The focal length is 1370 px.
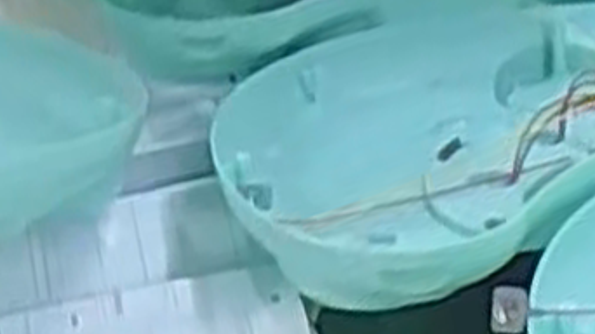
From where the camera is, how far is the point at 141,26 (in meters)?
0.63

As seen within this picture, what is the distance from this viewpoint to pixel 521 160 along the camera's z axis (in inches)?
21.74

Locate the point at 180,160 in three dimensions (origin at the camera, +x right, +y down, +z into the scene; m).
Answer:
(-0.048, -0.002, 0.574)

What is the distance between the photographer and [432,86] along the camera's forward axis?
2.088 ft

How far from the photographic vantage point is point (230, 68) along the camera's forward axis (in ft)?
2.02

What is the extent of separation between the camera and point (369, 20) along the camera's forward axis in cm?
64.5

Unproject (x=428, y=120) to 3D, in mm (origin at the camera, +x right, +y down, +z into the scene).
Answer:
(59, -21, 611)

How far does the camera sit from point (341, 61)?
625mm

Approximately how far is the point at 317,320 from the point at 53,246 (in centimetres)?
10.5

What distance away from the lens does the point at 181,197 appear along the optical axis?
1.834ft

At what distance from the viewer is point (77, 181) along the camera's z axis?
0.48 metres

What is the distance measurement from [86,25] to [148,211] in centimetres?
16.8

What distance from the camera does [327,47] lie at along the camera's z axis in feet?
2.04

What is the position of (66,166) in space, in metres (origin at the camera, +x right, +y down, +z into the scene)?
(-0.079, 0.000, 0.479)

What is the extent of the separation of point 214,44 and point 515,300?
0.799 feet
